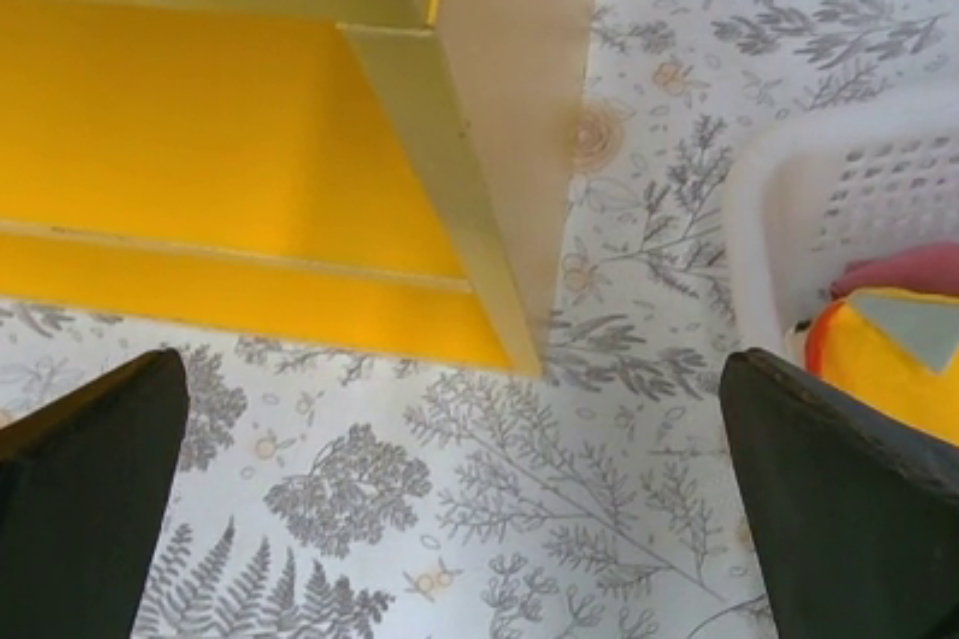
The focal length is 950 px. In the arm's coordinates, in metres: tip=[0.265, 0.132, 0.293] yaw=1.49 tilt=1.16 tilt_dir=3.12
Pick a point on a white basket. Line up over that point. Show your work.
White basket: pixel (919, 165)
Going straight down, the gripper lands at: (547, 463)
Offset right in the picture ≈ 0.148 m
Offset up in the picture ≈ 0.105 m
Picture right, in the arm's axes = (cos(yaw), sin(yaw)) = (cos(1.49), sin(1.49)) = (0.081, 0.997)
Picture up, in the arm's axes = (-sin(yaw), cos(yaw)) = (-0.997, 0.081)
Move = offset right × picture right + offset up × picture up = 0.148 × (0.081, 0.997) + 0.105 × (-0.997, 0.081) = (-0.093, 0.156) m
Goal = tip + move = (0.265, 0.132) + (-0.093, 0.156) = (0.172, 0.288) m
Distance to move = √((-0.093)² + 0.156²) = 0.182 m
Lined up before the move (within 0.02 m)? 0.182 ≥ 0.02, so no
